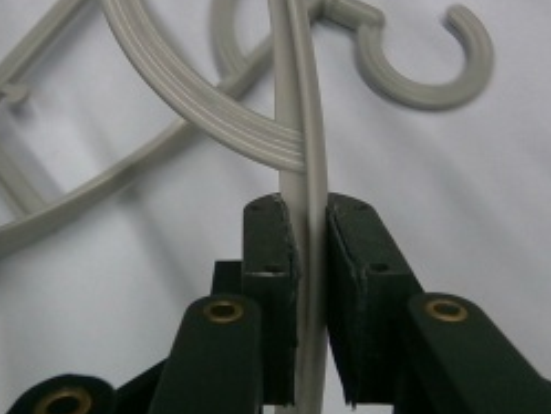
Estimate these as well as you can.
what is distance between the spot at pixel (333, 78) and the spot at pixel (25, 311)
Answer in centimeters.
I get 15.9 centimeters.
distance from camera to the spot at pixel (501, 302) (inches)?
That's 7.2 inches.
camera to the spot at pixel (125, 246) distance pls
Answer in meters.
0.185 meters.
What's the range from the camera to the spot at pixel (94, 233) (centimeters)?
The depth is 18.6 centimeters.
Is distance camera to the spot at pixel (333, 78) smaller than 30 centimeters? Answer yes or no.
Yes
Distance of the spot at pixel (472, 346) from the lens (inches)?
Close to 2.4 inches.
